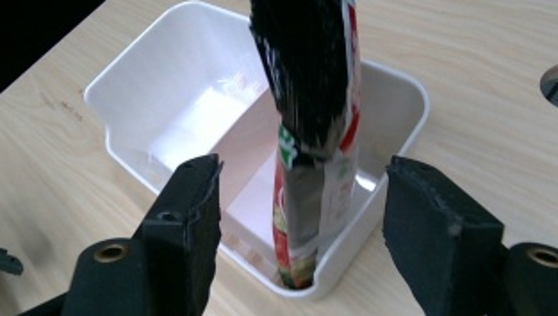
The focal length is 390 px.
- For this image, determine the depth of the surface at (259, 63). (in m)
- It's 0.337 m away.
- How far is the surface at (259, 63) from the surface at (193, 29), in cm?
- About 6.6 cm, straight-line.
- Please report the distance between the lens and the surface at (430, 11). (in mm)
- It's 371 mm away.
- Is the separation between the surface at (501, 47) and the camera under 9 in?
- No
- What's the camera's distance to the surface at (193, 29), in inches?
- Depth: 13.3 in.
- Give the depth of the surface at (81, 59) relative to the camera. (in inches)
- That's 19.0 in.
